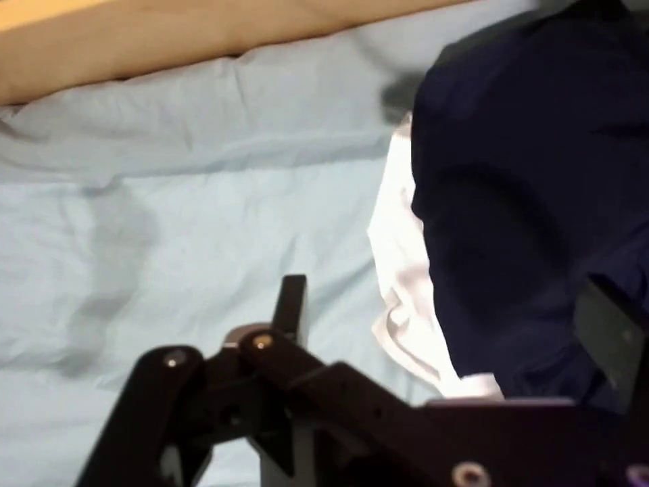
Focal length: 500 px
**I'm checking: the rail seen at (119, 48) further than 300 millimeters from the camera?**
yes

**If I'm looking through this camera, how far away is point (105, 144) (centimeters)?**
Looks like 54.0 centimeters.

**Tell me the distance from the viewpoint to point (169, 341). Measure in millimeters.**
Around 546 millimeters.

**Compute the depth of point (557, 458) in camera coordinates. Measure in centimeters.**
It's roughly 8.1 centimeters from the lens.

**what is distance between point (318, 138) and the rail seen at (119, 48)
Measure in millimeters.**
Estimated: 188 millimeters.

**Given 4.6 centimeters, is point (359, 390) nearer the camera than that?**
no

